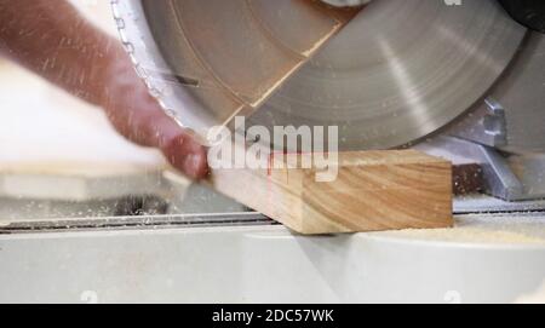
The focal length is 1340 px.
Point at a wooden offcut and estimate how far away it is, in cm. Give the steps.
Location: (349, 191)
Opposite edges: (216, 189), (451, 194)
Size in the image = sqrt((451 - 216)^2 + (194 - 189)^2) = 235 px
Actual size ≈ 14.0 cm
Distance = focal length * actual size / size in the image = 1340 * 14.0 / 235 = 79.8 cm
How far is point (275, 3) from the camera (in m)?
0.946
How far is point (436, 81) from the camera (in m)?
0.999
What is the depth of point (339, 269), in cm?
81.2
